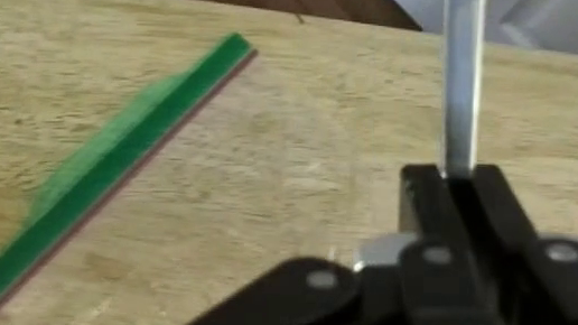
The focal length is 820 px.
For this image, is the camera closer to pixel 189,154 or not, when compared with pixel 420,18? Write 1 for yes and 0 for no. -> 1
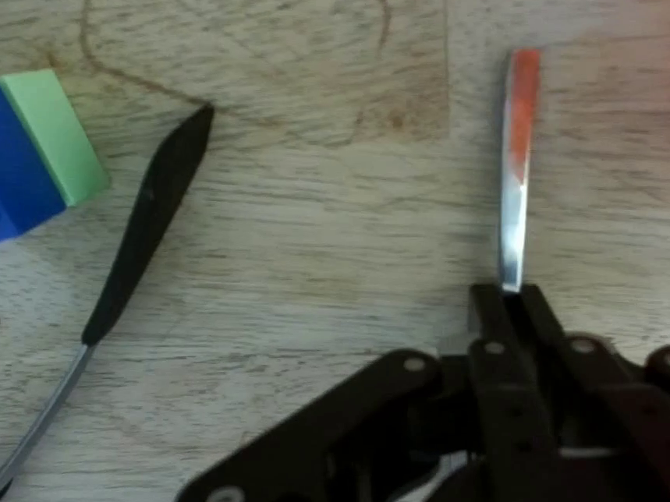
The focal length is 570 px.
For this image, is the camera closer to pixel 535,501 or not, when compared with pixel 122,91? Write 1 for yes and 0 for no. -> 1
